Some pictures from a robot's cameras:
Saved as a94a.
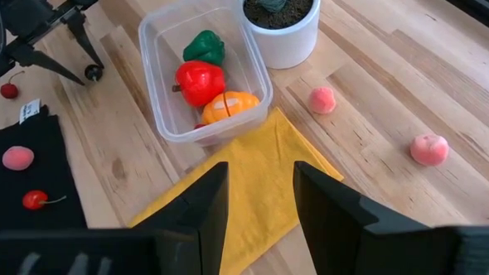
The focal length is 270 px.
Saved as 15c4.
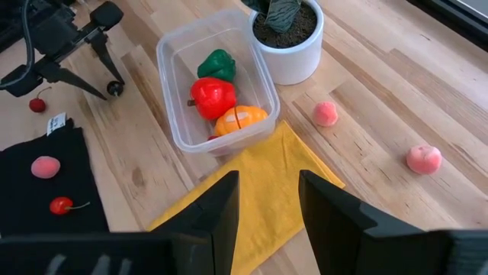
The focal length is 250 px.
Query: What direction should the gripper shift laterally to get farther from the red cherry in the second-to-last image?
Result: right
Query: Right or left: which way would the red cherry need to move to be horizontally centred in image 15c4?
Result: right
